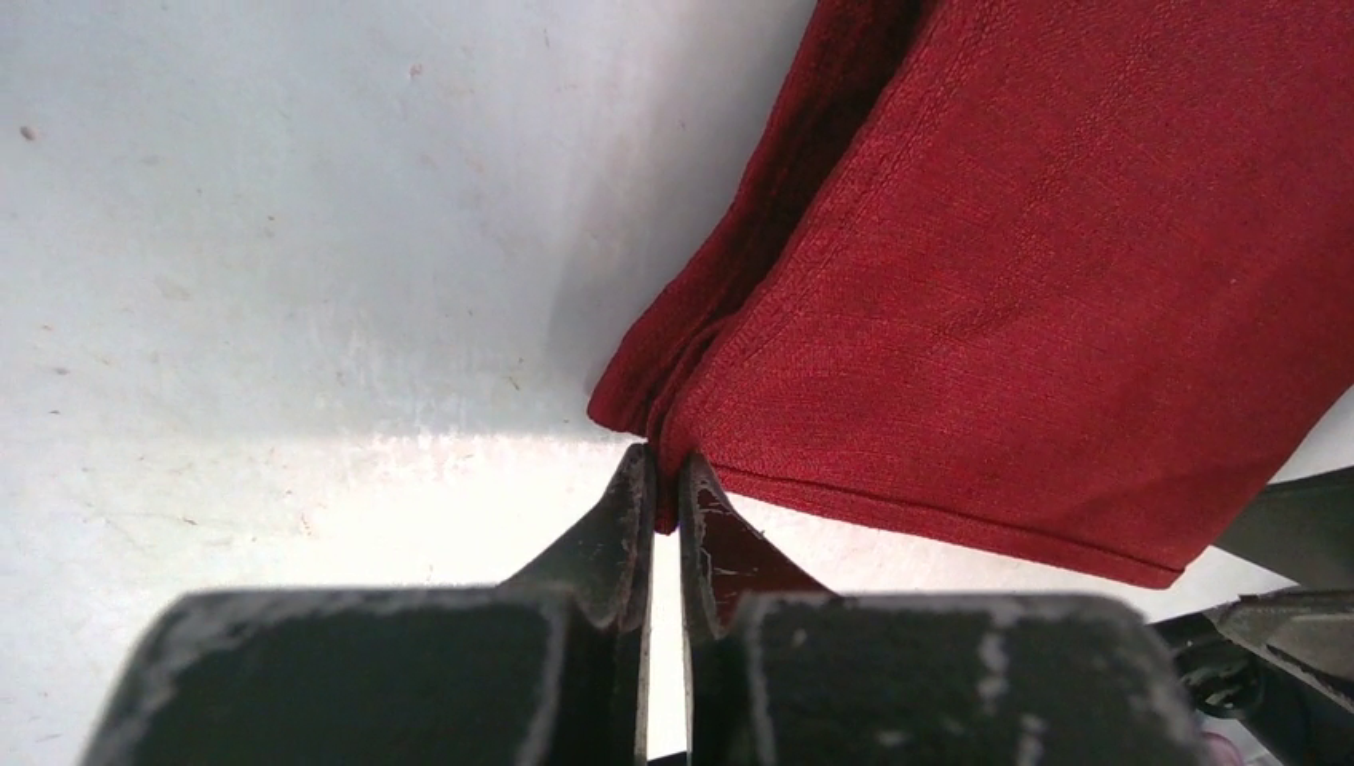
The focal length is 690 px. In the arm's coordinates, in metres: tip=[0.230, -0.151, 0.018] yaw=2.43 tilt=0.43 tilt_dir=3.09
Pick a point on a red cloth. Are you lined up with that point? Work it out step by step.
Red cloth: at (993, 339)
Where the gripper would land: (661, 446)
Error right in the image ≈ 0.085 m
Error up in the image ≈ 0.013 m
Image right, in the arm's axes = (cos(yaw), sin(yaw)) = (cos(2.43), sin(2.43)) = (-0.757, 0.653)
Image up, in the arm's axes = (-sin(yaw), cos(yaw)) = (-0.653, -0.757)
Move = error right · image right + error up · image up = 0.085 · (-0.757, 0.653) + 0.013 · (-0.653, -0.757) = (-0.073, 0.046) m
Goal = tip + move = (0.230, -0.151) + (-0.073, 0.046) = (0.157, -0.105) m
Distance to move = √((-0.073)² + 0.046²) = 0.086 m
Lined up (within 0.02 m)? 0.086 ≥ 0.02, so no
